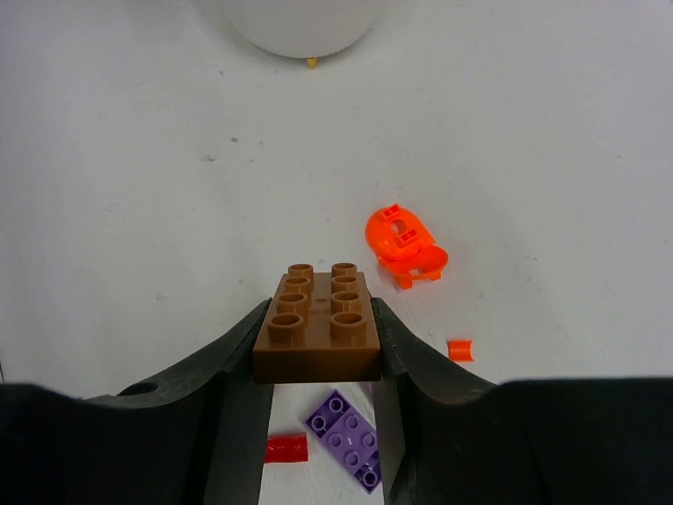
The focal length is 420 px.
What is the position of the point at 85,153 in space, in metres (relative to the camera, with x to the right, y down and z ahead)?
(-0.209, -0.085, 0.340)

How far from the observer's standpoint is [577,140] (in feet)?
1.254

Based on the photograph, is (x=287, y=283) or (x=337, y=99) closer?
(x=287, y=283)

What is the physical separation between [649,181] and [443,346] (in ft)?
0.829

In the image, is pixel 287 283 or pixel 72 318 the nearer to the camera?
pixel 287 283

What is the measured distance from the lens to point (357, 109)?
373 millimetres

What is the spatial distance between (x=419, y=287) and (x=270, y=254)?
4.73 inches

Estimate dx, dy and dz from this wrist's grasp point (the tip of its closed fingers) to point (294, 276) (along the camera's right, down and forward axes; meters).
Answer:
(-0.011, -0.011, 0.008)

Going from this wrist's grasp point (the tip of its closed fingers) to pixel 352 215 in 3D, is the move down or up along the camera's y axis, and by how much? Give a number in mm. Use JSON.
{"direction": "up", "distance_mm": 52}

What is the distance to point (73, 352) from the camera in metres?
0.296

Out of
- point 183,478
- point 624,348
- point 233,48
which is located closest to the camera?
point 183,478

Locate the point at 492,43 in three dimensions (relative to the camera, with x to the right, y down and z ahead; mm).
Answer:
(152, -209, 407)

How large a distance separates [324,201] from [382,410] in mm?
258

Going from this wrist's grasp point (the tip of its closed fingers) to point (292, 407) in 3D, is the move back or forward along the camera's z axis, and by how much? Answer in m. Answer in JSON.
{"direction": "forward", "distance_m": 0.148}

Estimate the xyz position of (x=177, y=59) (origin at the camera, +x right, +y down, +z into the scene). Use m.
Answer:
(-0.146, -0.177, 0.373)

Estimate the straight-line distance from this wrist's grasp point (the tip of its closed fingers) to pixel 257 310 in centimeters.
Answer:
2.7

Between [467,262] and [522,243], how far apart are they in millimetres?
52

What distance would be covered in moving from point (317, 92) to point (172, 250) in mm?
188

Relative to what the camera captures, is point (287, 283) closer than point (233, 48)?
Yes

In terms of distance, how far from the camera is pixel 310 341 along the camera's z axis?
109mm

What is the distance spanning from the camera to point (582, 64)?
1.340 ft

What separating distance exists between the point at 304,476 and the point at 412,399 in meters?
0.257

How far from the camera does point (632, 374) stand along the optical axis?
324mm

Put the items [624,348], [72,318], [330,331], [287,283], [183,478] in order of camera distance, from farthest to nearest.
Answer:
1. [624,348]
2. [72,318]
3. [287,283]
4. [330,331]
5. [183,478]

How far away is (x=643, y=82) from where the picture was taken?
0.408 meters

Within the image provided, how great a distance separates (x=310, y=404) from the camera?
0.298m

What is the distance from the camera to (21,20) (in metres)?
0.371
